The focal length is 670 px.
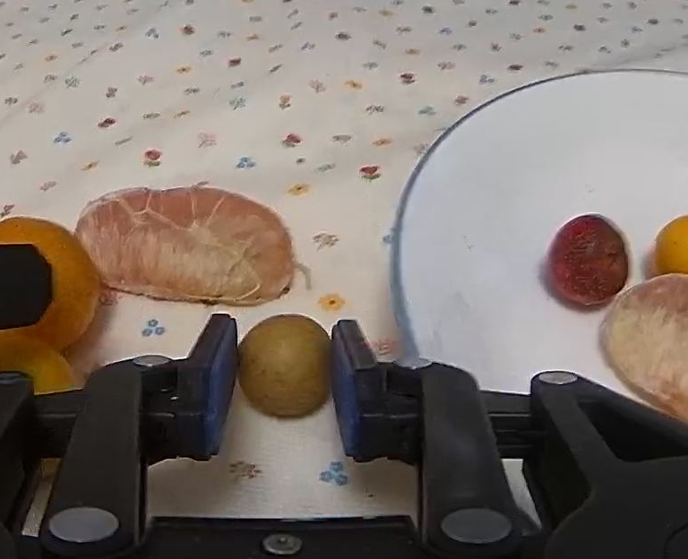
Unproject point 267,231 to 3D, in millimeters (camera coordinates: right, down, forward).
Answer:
(-23, -15, 203)

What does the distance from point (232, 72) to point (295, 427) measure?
7.72 inches

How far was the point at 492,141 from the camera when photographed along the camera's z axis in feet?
0.681

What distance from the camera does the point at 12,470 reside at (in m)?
0.074

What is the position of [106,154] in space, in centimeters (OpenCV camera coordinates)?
(-9.7, -4.9, 25.6)

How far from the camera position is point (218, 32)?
1.114 ft

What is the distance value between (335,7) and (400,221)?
0.216 metres

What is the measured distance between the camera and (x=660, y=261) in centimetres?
18.8

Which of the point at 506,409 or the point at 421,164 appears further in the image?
the point at 421,164

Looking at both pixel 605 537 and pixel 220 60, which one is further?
pixel 220 60

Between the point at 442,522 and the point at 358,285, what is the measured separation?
149 mm

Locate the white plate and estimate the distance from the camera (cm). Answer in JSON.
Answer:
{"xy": [487, 155], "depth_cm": 20.6}

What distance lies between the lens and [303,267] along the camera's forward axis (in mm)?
216

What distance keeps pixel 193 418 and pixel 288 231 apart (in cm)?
11.8

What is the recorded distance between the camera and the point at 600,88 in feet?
0.734

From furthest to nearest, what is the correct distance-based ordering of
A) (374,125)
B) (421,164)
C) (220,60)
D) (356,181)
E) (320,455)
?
1. (220,60)
2. (374,125)
3. (356,181)
4. (421,164)
5. (320,455)

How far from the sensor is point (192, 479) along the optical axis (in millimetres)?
163

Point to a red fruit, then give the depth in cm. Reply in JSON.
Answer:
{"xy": [589, 259], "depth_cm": 18.2}

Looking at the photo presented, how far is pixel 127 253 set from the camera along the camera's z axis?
0.667 feet
